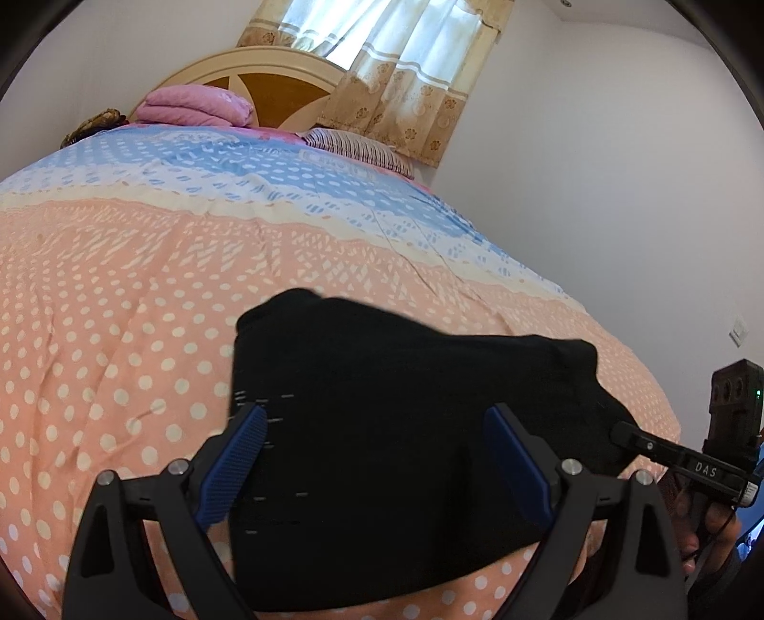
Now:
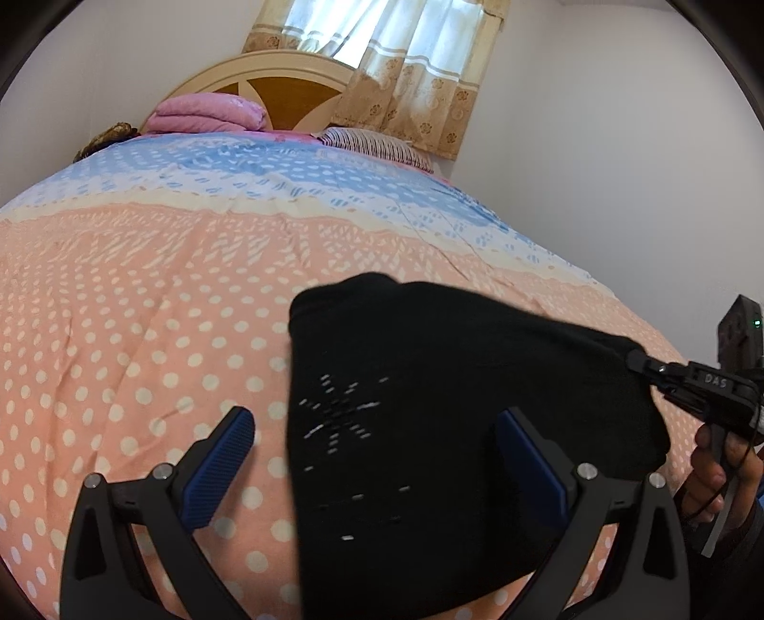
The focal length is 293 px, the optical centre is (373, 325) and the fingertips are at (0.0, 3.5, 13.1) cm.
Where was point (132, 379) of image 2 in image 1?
[110, 379]
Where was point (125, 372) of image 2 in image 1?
[104, 372]
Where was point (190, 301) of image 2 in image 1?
[165, 305]
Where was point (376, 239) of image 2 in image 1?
[347, 248]
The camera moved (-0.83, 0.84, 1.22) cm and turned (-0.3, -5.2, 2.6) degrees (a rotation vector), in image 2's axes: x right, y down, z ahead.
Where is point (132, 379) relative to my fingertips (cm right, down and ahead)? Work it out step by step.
Match in image 1: (110, 379)
Lens distortion: too large to triangulate
Depth ≈ 12.2 cm
Right of the camera ≈ -13.7 cm
Down from the camera ≈ 3.1 cm
From the fingertips = (right, down, depth) − fingertips = (-13.7, 3.1, 12.2) − (0.0, 3.5, 13.1) = (-13.7, -0.4, -0.9) cm
Between the fingers? no
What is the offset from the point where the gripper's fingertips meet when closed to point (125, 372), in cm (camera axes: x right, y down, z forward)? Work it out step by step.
Match in image 1: (104, 372)
Lens distortion: too large to triangulate
Depth ≈ 12.4 cm
Right of the camera ≈ -14.6 cm
Down from the camera ≈ 2.7 cm
From the fingertips = (right, down, depth) − fingertips = (-14.6, 2.7, 12.4) − (0.0, 3.5, 13.1) = (-14.6, -0.8, -0.7) cm
Between the fingers? no
